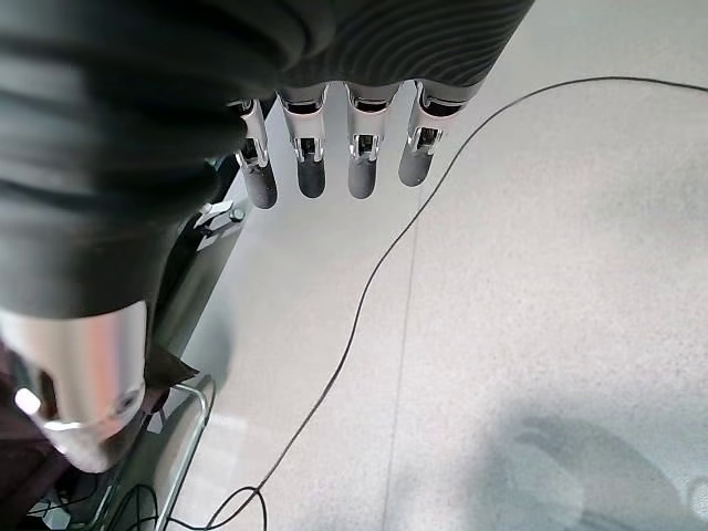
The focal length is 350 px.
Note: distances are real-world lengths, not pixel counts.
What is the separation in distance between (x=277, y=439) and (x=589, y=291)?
0.590 metres

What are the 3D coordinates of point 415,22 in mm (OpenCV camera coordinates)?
(16, -52, 70)

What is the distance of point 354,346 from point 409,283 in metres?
0.162

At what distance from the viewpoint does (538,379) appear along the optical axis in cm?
45.4

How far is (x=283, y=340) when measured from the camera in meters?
0.833

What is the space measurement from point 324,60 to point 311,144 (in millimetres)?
76

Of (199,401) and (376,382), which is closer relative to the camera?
(376,382)

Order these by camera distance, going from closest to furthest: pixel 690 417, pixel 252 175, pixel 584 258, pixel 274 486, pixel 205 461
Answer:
pixel 252 175 < pixel 690 417 < pixel 584 258 < pixel 274 486 < pixel 205 461

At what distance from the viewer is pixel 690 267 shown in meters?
0.415

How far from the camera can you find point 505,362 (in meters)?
0.490

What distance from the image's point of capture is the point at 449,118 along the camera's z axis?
134 millimetres

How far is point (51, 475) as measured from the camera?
770 mm

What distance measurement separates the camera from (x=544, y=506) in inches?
15.25

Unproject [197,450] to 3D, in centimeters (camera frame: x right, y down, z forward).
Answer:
(-33.7, 41.0, 84.4)

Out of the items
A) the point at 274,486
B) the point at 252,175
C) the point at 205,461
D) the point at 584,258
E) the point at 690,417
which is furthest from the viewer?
the point at 205,461

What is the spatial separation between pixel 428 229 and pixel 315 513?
54.4cm

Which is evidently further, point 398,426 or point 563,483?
point 398,426

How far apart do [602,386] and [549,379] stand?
0.055 m

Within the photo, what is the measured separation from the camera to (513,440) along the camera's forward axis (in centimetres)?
43.7

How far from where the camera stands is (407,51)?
0.259 ft

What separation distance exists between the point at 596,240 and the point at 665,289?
0.107 meters

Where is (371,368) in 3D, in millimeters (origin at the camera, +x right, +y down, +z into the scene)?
(61, 158, 626)

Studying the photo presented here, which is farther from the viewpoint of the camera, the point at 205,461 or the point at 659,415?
the point at 205,461
